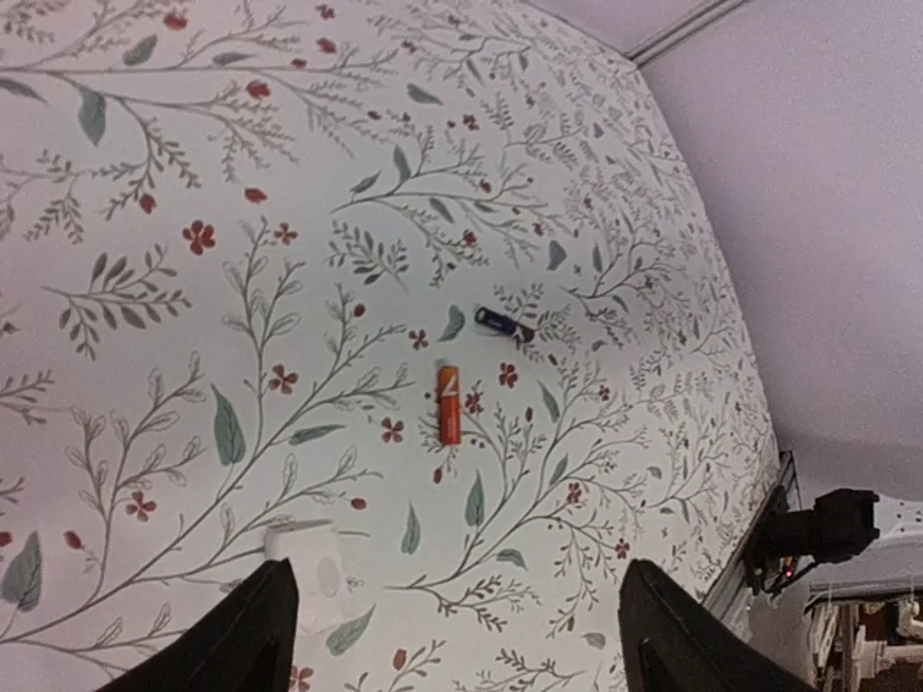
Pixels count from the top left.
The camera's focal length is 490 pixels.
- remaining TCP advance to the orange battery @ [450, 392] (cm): 16.7
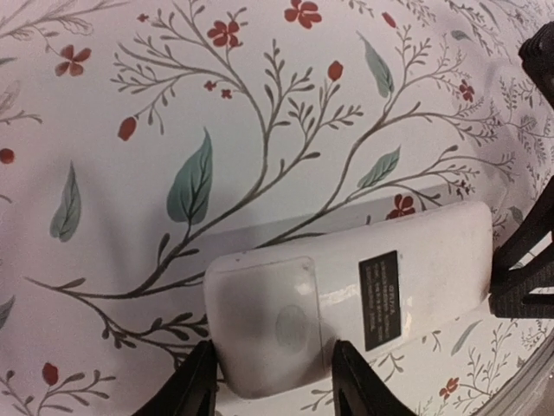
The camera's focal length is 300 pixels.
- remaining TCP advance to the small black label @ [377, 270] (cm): 1.7
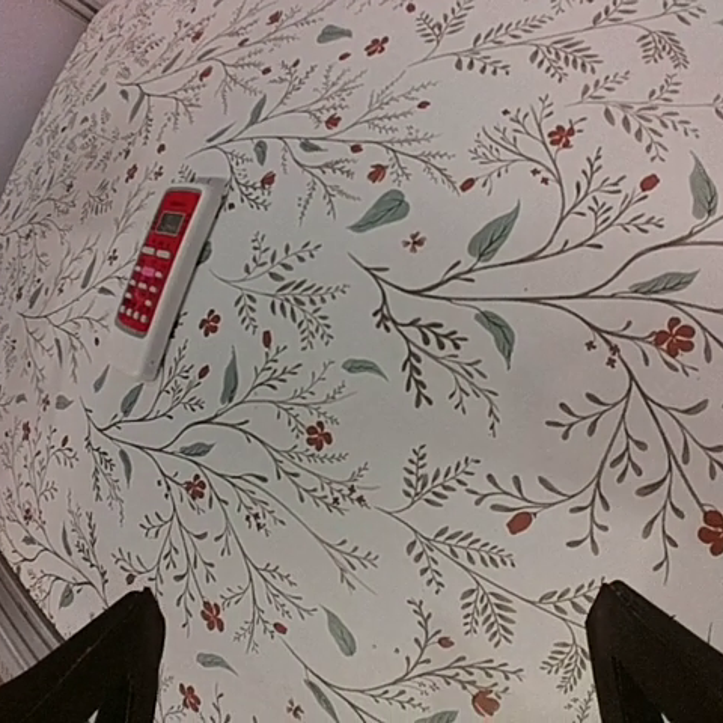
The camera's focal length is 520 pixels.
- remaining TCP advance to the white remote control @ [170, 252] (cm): 24.1
